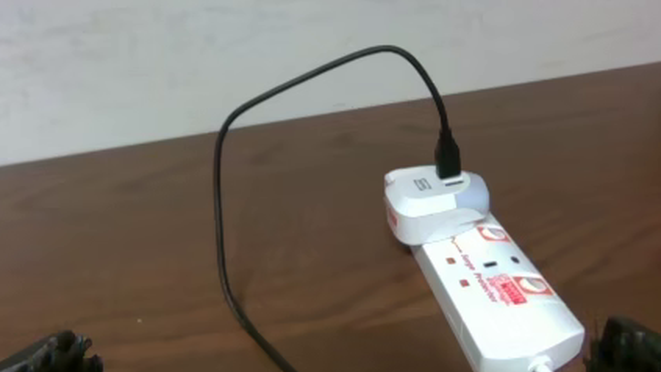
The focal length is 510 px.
[request] How far away from the viewer does the spot at (41, 102) sit?
[reply] About 0.554 meters
[request] does the camera sit more than 0.3 meters from the spot at (378, 66)
[reply] Yep
[request] Along the viewing direction, how far away is the spot at (319, 193)?
[reply] About 0.463 meters
[request] What's the extra depth of the spot at (253, 107) beyond the spot at (493, 361)?
[reply] About 0.336 meters
